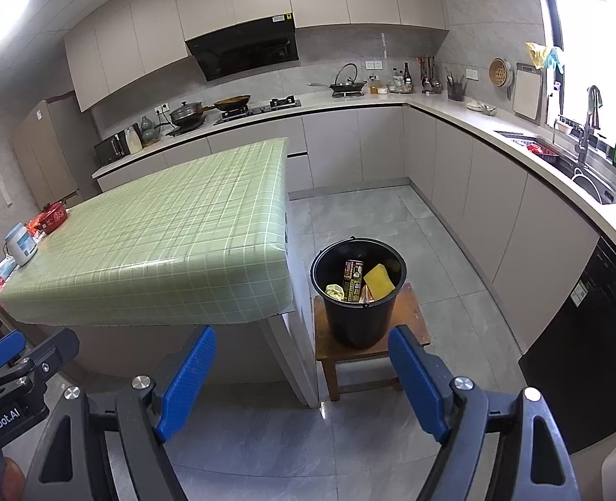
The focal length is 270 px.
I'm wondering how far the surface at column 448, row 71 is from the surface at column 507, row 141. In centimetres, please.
Approximately 135 centimeters.
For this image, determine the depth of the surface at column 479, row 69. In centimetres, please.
Approximately 135 centimeters.
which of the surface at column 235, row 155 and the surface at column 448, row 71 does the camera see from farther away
The surface at column 448, row 71.
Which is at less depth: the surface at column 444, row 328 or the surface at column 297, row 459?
The surface at column 297, row 459.
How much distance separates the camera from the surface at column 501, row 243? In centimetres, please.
Approximately 106 centimeters.
